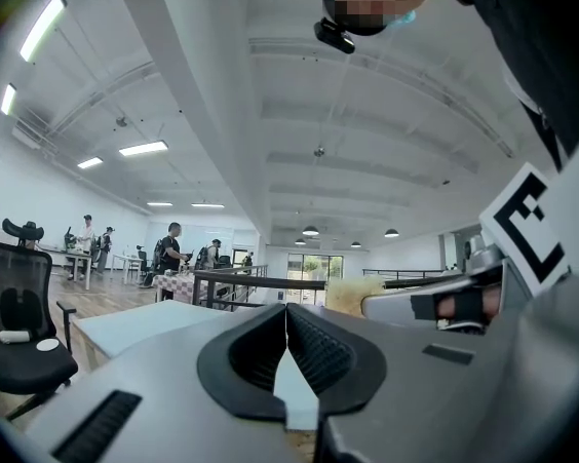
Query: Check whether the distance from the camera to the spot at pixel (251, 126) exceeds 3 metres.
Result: No.
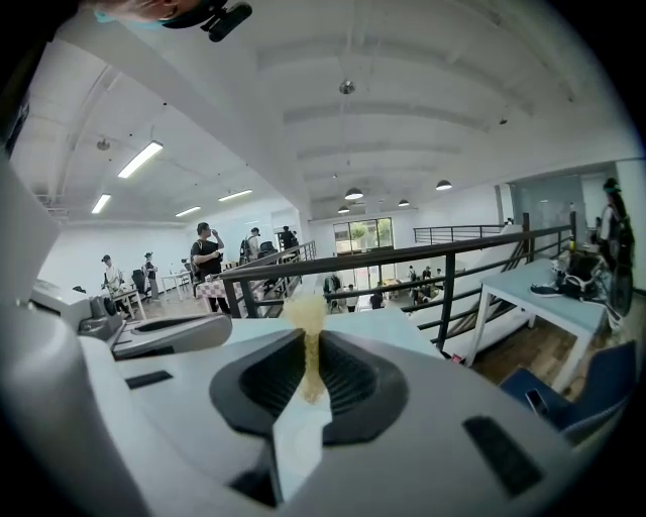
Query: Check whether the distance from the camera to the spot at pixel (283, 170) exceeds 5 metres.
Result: No.
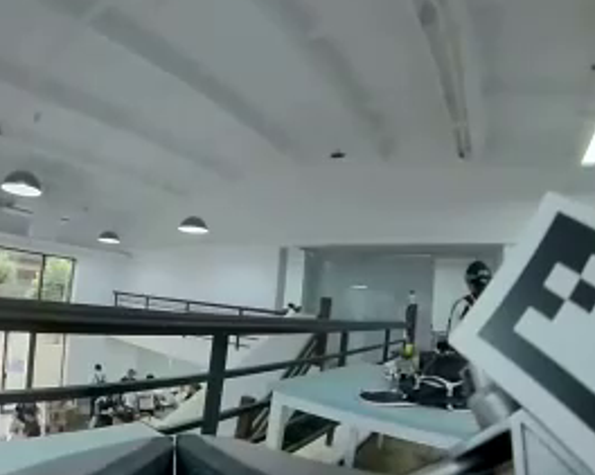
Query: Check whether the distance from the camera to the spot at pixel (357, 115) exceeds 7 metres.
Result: No.
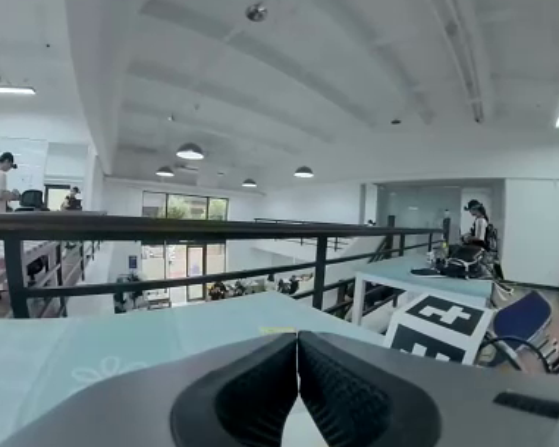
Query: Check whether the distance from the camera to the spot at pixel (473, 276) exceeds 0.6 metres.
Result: Yes.
